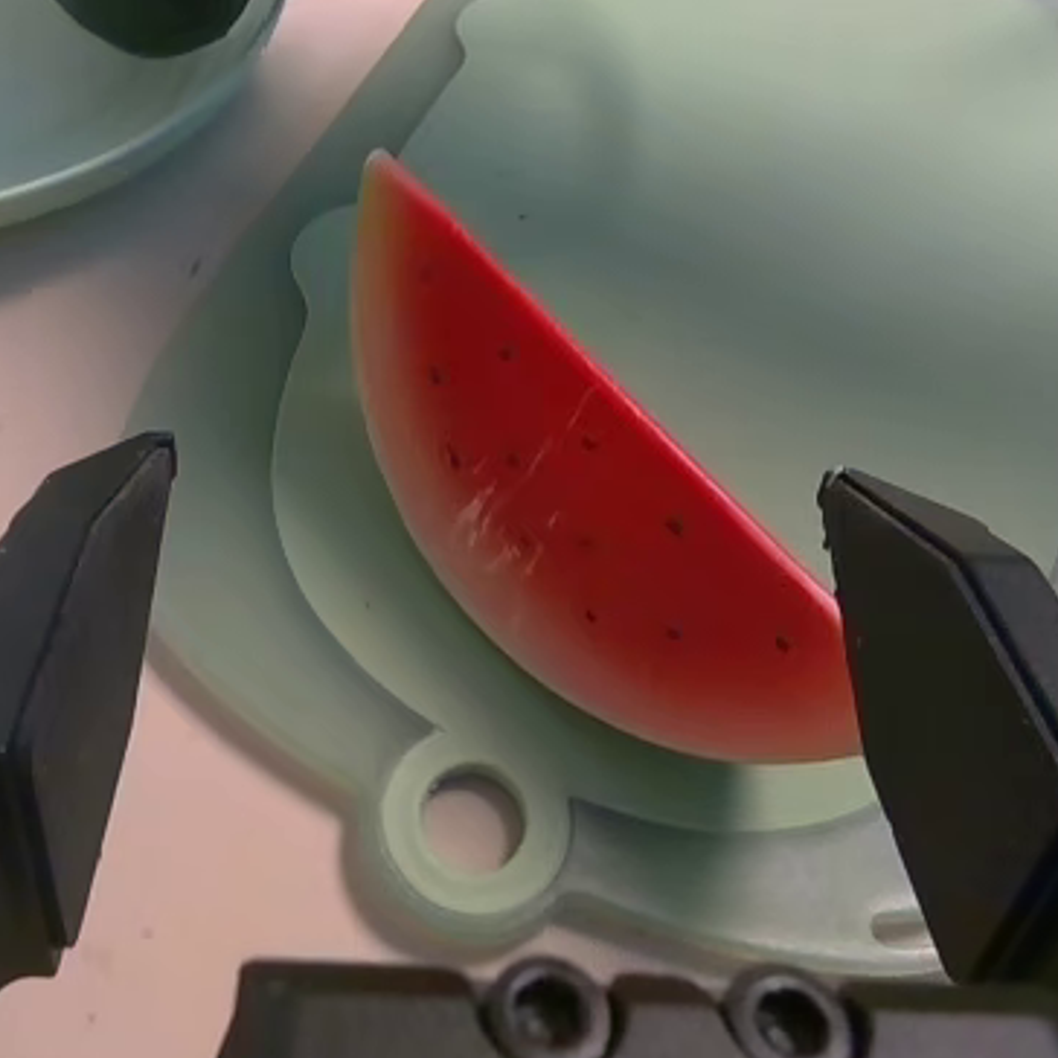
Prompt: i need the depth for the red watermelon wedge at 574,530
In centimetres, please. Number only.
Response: 18.1

